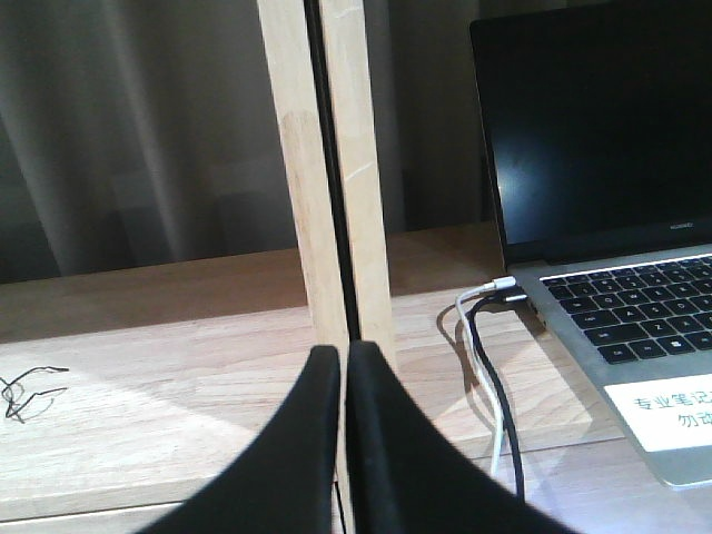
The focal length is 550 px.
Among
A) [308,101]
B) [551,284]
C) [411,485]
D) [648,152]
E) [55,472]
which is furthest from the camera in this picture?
[648,152]

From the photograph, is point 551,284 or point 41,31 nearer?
point 551,284

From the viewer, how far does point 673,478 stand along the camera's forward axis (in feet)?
0.905

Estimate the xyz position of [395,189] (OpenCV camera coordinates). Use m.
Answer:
(0.060, -0.065, 0.639)

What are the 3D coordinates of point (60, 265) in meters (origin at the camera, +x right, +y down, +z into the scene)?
(-0.333, 0.024, 0.653)

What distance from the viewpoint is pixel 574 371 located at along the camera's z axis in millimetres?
365

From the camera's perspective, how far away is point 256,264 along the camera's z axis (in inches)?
22.32

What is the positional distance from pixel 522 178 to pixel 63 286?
0.464 meters

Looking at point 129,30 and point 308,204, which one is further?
point 129,30

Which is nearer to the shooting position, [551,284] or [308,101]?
[308,101]

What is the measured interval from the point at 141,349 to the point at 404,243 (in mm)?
273

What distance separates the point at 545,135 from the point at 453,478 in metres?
0.449

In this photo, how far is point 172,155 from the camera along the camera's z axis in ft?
2.052

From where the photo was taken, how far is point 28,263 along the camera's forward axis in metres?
0.662

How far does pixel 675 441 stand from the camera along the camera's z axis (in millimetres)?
294

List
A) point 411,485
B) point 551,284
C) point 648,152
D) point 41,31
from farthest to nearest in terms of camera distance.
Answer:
1. point 41,31
2. point 648,152
3. point 551,284
4. point 411,485

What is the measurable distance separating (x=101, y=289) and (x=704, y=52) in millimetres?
594

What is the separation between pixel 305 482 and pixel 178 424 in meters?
0.322

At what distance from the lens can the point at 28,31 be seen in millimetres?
562

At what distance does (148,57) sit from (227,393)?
0.381m

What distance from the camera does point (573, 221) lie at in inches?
18.60

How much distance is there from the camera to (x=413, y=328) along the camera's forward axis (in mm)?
430

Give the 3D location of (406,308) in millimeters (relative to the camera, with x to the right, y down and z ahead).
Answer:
(52, 53, 458)
